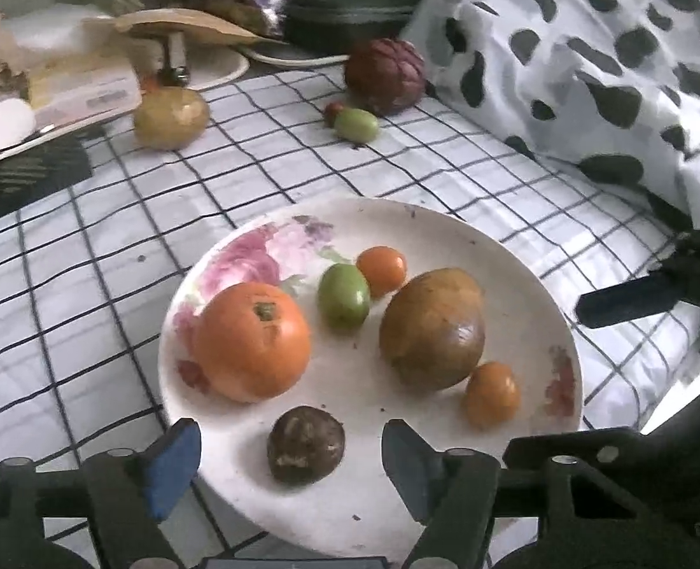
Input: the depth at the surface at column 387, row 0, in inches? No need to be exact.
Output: It's 19 inches away.
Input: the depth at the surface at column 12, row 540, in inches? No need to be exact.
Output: It's 2 inches away.
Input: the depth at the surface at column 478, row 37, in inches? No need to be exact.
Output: It's 17 inches away.
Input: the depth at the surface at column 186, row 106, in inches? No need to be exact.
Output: It's 13 inches away.
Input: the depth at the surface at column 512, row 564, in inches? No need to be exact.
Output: It's 2 inches away.
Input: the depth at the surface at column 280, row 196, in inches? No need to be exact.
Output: It's 13 inches away.
